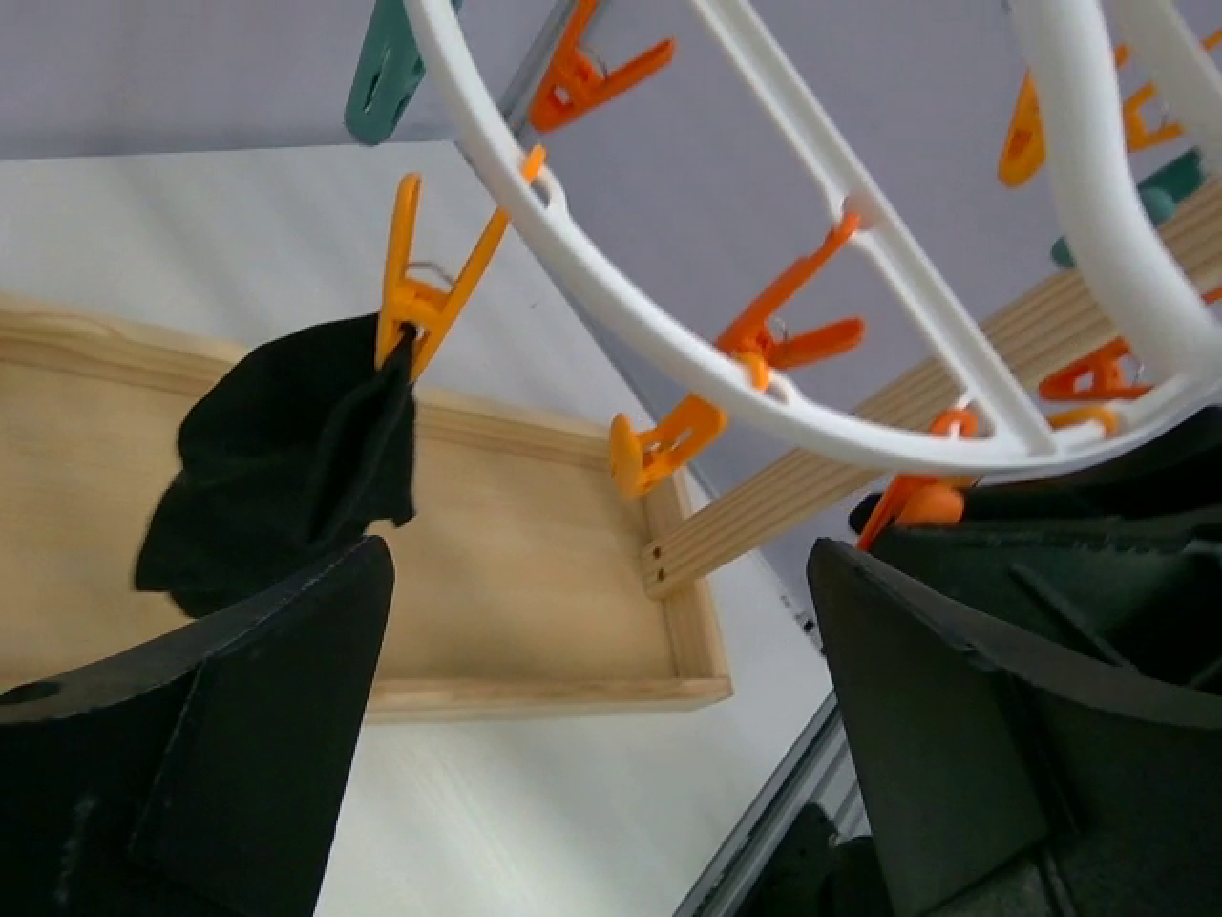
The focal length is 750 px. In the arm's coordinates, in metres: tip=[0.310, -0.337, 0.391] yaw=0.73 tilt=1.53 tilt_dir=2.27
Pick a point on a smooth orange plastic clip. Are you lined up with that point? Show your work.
Smooth orange plastic clip: pixel (413, 304)
Going straight down, the gripper lands at: (212, 845)
Gap right in the image ≈ -0.041 m (measured parallel to the ground, though from here the point appears right of the landing spot)
Gap up in the image ≈ 0.086 m
Image right, in the arm's axes = (cos(yaw), sin(yaw)) = (cos(0.73), sin(0.73)) = (0.745, 0.667)
Image up, in the arm's axes = (-sin(yaw), cos(yaw)) = (-0.667, 0.745)
Move = gap right · image right + gap up · image up = -0.041 · (0.745, 0.667) + 0.086 · (-0.667, 0.745) = (-0.088, 0.037) m
Target = tip + move = (0.310, -0.337) + (-0.088, 0.037) = (0.222, -0.300) m
Distance to move = √((-0.088)² + 0.037²) = 0.095 m
Lined up (within 0.02 m)? 0.095 ≥ 0.02, so no
